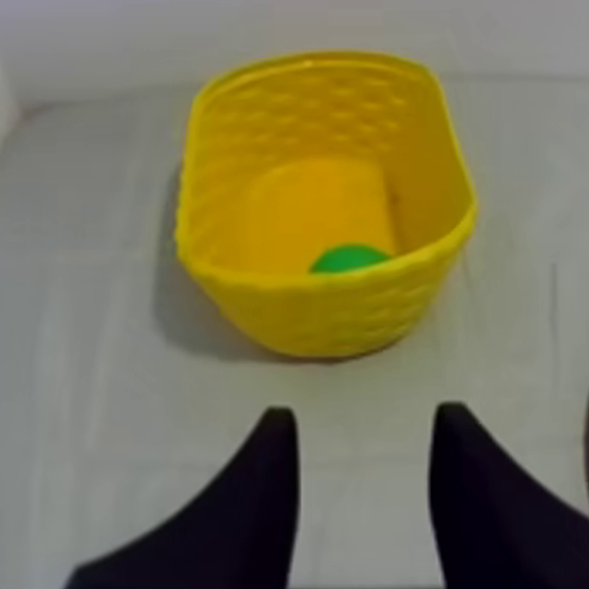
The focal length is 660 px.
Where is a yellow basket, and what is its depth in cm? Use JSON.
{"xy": [329, 314], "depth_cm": 41.3}
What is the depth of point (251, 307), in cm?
40.7
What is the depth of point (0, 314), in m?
0.52
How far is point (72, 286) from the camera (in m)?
0.53
